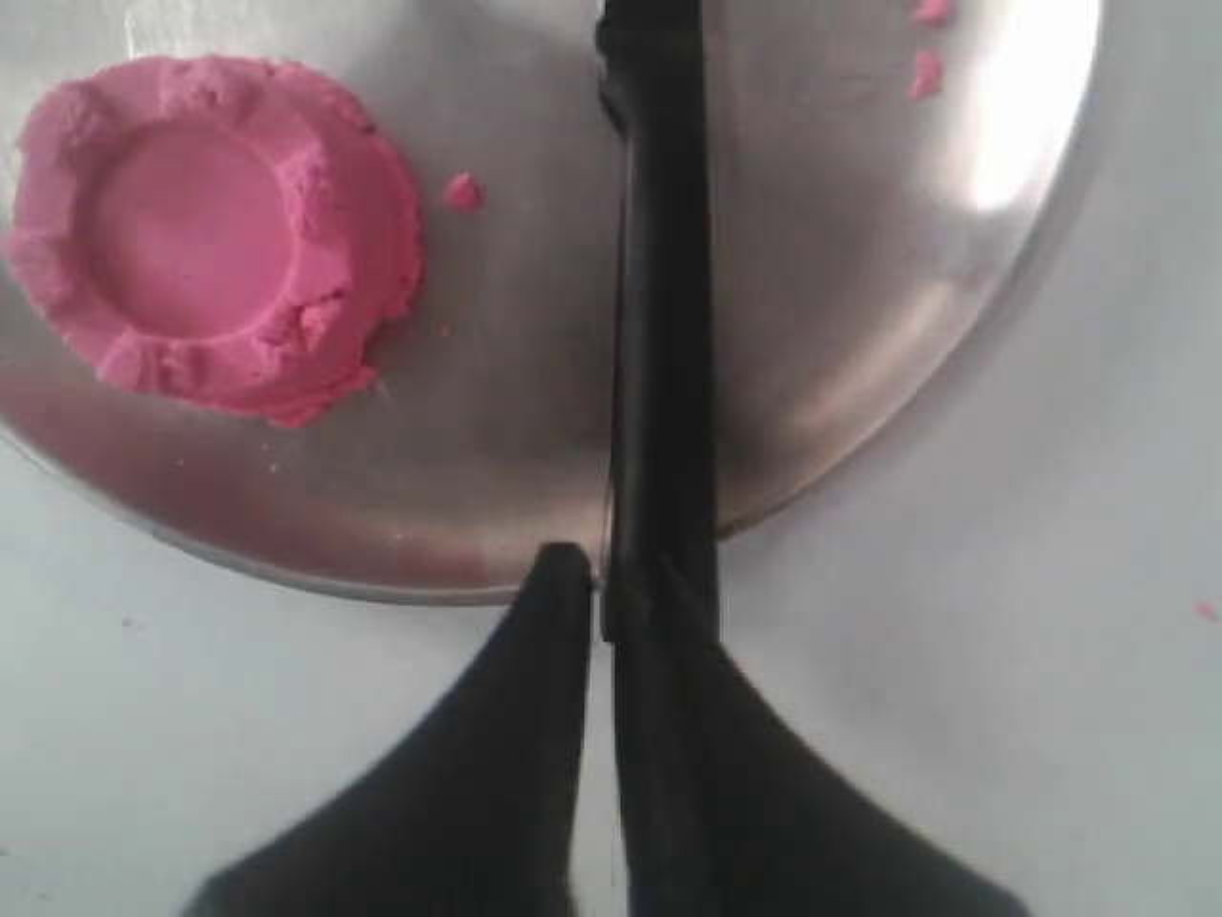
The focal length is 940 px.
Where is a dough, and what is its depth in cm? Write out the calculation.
Pixel: (209, 230)
Edge pixels: (177, 398), (255, 57)
Span in pixels = sqrt((255 - 177)**2 + (398 - 57)**2) = 350 px
True span ~ 6.5 cm
Depth = focal length * true span / span in pixels = 940 * 6.5 / 350 = 17.5 cm
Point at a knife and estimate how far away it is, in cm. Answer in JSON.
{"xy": [659, 285], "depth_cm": 17.7}
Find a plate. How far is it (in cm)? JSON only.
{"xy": [915, 342], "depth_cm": 20.4}
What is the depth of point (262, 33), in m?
0.213
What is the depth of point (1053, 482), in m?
0.212
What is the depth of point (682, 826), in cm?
6.7
